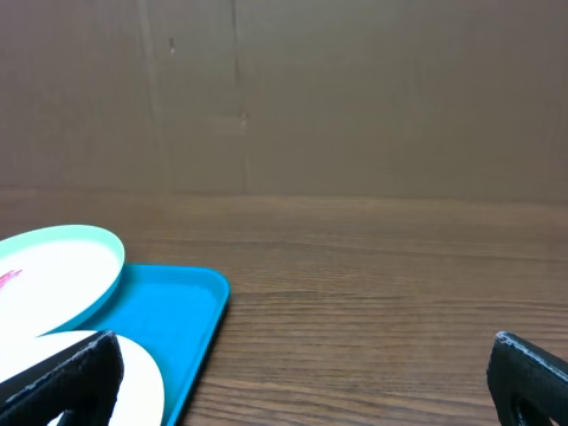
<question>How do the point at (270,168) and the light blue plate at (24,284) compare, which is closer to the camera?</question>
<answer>the light blue plate at (24,284)</answer>
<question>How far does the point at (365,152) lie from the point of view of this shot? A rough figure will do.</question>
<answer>approx. 0.58 meters</answer>
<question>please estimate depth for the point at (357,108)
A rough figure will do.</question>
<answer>approx. 0.56 meters</answer>
